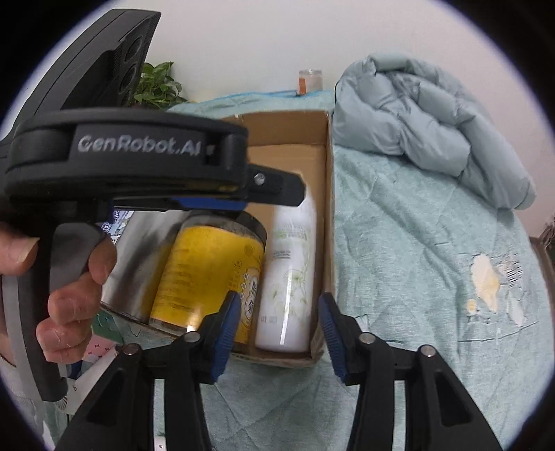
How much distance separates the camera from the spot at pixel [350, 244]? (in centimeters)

Approximately 22.8 centimeters.

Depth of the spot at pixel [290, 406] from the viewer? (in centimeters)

About 14.5 centimeters.

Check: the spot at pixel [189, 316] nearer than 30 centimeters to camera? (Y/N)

Y

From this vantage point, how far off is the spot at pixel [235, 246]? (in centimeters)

Its depth is about 16.1 centimeters.

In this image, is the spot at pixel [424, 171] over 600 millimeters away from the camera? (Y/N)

N

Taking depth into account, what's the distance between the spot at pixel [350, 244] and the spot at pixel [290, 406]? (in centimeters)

17.8 centimeters

